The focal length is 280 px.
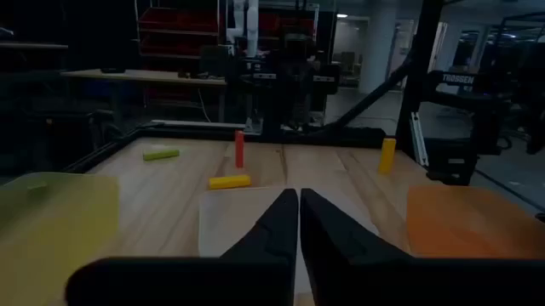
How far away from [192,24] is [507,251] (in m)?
3.697

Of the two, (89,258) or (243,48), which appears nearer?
(89,258)

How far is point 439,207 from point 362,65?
4.430m

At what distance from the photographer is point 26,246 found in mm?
328

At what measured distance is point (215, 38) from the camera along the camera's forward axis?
3.339 meters

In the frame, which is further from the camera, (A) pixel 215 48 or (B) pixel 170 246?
(A) pixel 215 48

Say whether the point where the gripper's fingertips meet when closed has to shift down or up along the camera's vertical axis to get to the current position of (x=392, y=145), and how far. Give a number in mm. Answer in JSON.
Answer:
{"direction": "up", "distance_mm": 39}

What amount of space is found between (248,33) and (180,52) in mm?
1316

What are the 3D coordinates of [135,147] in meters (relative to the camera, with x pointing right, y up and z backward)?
(-0.335, 0.019, -0.664)

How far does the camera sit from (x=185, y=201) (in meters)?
0.452

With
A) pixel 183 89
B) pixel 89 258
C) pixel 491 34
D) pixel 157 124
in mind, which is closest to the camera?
pixel 89 258

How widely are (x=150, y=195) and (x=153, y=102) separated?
3253 millimetres

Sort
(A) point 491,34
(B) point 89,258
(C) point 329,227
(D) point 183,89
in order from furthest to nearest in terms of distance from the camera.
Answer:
1. (A) point 491,34
2. (D) point 183,89
3. (B) point 89,258
4. (C) point 329,227

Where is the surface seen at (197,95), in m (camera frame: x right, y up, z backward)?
(-0.891, 0.695, -3.206)

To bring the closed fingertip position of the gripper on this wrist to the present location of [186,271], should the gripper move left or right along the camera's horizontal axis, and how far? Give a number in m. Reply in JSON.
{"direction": "left", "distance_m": 0.021}

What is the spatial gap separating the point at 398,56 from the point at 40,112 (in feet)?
14.695

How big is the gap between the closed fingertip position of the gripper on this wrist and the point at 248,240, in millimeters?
46

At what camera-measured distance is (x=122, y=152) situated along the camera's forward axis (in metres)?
0.630

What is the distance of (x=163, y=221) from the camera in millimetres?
396

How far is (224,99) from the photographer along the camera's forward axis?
116.09 inches

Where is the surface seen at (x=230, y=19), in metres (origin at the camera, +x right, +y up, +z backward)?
(-0.489, 1.497, -3.033)

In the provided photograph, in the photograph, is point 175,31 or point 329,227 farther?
point 175,31

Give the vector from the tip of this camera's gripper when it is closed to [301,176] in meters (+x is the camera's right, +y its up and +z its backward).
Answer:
(0.046, -0.024, -0.458)

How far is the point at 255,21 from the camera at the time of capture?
2.452 meters

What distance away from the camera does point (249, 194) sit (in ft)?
1.596

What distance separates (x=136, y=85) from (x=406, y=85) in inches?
131.09

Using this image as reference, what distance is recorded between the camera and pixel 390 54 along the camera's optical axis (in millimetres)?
4287
